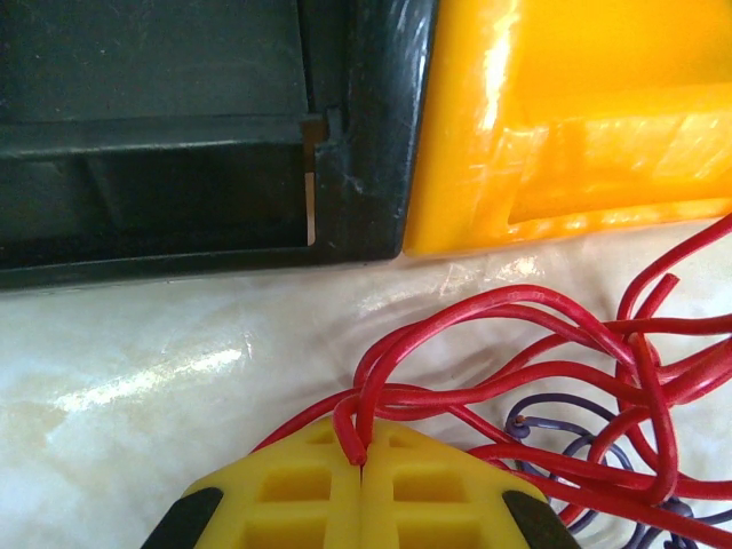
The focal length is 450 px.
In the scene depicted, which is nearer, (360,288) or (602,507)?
(602,507)

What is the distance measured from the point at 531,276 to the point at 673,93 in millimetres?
53

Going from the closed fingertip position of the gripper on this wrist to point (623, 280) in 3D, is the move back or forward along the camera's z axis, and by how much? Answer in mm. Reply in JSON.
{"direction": "forward", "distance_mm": 23}

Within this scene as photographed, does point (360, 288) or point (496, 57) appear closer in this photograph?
point (496, 57)

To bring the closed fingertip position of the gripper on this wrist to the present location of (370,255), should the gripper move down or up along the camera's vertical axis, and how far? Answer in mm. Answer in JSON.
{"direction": "up", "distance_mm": 38}

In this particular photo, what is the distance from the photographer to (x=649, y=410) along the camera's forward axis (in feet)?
0.268

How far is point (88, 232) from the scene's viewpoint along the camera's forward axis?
2.62 inches

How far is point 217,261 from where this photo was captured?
71mm

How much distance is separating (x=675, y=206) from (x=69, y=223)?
102mm

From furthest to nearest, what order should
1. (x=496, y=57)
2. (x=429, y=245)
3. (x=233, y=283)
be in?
(x=233, y=283) > (x=429, y=245) > (x=496, y=57)

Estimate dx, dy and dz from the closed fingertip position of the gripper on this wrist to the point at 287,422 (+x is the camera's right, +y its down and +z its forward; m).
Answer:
(-0.017, -0.002, 0.007)

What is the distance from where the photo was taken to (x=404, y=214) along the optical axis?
7.0 centimetres

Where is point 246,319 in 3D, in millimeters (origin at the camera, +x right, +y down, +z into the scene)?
(-25, 9, 103)

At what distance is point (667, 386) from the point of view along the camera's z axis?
0.082 meters

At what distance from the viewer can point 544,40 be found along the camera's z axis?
11.4 cm

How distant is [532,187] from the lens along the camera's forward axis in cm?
7.1

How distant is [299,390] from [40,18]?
3.94 inches

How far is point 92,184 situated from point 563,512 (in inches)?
4.52

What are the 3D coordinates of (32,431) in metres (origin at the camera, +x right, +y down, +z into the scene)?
(-0.069, 0.033, 0.095)

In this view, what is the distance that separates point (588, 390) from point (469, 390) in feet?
0.124

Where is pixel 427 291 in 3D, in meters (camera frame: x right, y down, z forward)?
(0.017, 0.003, 0.109)

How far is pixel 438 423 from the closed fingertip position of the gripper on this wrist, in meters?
0.022

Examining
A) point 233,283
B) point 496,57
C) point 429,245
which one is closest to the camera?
point 496,57

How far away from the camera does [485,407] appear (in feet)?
0.354

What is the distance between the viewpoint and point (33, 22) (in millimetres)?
98
